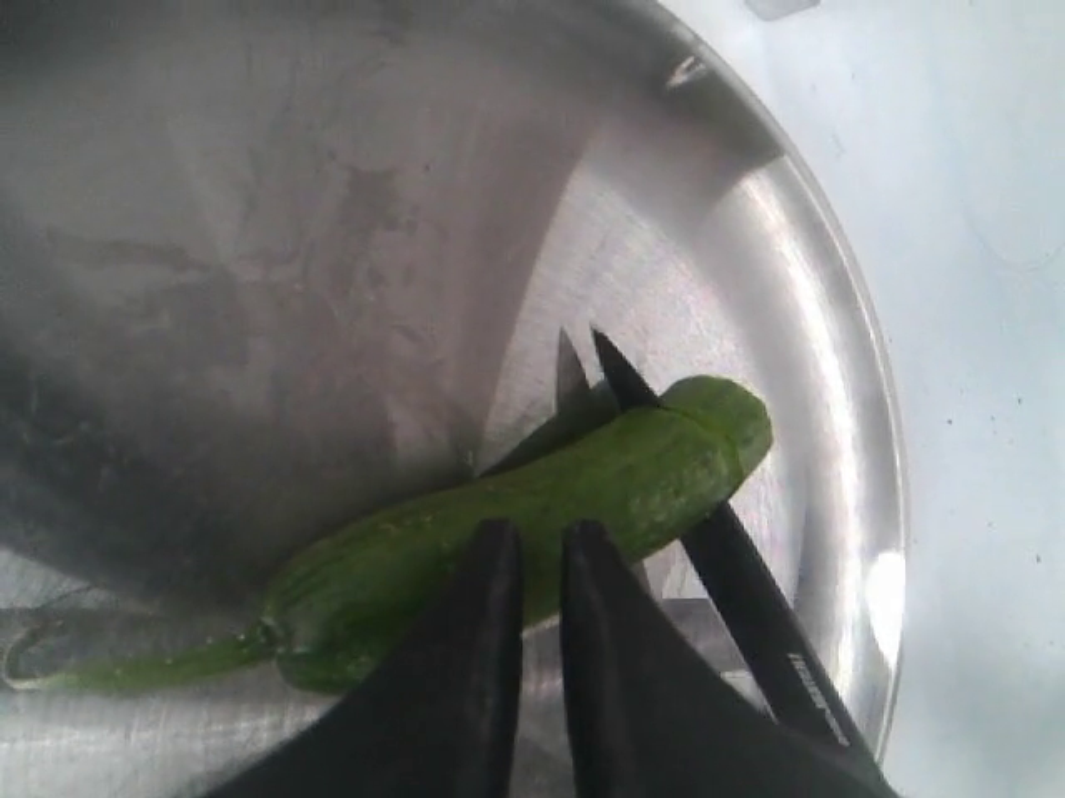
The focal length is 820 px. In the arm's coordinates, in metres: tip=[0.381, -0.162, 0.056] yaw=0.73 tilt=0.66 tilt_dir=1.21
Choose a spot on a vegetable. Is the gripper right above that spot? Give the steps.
Vegetable: pixel (644, 474)
Where the gripper would land: (530, 574)
Error right in the picture ≈ 0.025 m
Error up in the picture ≈ 0.011 m
Picture right, in the arm's axes = (cos(yaw), sin(yaw)) = (cos(0.73), sin(0.73)) = (0.745, 0.667)
Picture up, in the arm's axes = (-sin(yaw), cos(yaw)) = (-0.667, 0.745)
Move = error right × picture right + error up × picture up = 0.025 × (0.745, 0.667) + 0.011 × (-0.667, 0.745) = (0.011, 0.025) m
Goal = tip + move = (0.381, -0.162) + (0.011, 0.025) = (0.392, -0.137) m
Length of the move = √(0.011² + 0.025²) = 0.027 m
Lined up (within 0.02 m)? 0.027 ≥ 0.02, so no
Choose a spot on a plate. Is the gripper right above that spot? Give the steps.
Plate: pixel (308, 233)
Where the gripper would land: (530, 574)
Error right in the picture ≈ -0.019 m
Error up in the picture ≈ 0.052 m
Picture right, in the arm's axes = (cos(yaw), sin(yaw)) = (cos(0.73), sin(0.73)) = (0.745, 0.667)
Picture up, in the arm's axes = (-sin(yaw), cos(yaw)) = (-0.667, 0.745)
Move = error right × picture right + error up × picture up = -0.019 × (0.745, 0.667) + 0.052 × (-0.667, 0.745) = (-0.049, 0.026) m
Goal = tip + move = (0.381, -0.162) + (-0.049, 0.026) = (0.332, -0.136) m
Length of the move = √((-0.049)² + 0.026²) = 0.055 m
Lined up (within 0.02 m)? 0.055 ≥ 0.02, so no
